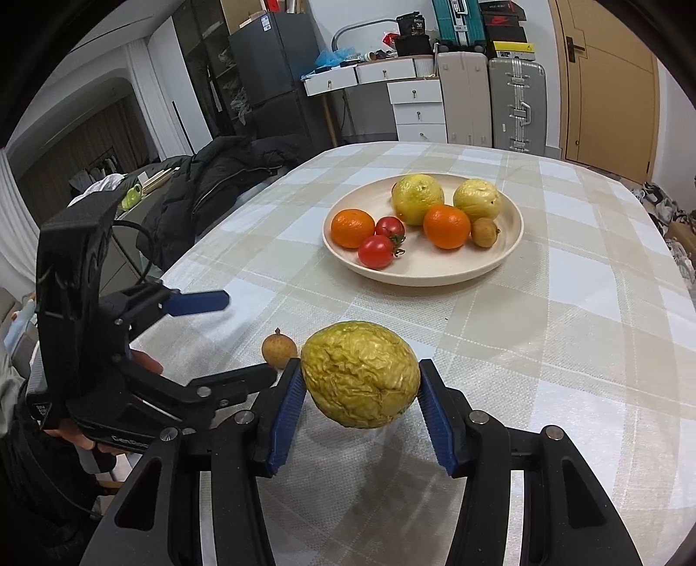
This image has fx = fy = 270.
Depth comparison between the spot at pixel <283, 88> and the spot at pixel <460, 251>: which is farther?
spot at pixel <283, 88>
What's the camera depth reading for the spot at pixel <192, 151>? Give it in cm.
267.3
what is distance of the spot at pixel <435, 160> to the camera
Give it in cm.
44.2
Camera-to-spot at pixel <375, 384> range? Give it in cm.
9.5
